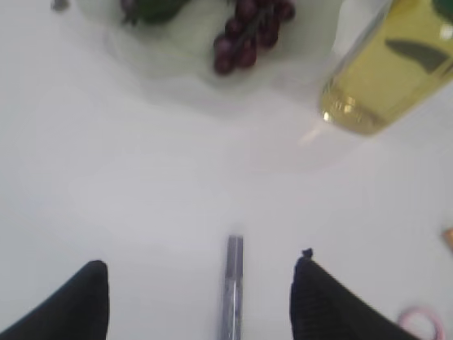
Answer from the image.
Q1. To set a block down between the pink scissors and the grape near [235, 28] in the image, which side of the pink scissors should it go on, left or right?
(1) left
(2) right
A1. (1)

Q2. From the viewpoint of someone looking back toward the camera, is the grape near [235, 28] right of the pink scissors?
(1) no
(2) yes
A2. (2)

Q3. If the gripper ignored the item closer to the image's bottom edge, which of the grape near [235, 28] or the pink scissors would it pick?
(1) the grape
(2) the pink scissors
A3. (1)

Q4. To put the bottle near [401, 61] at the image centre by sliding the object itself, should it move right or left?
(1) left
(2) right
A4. (1)

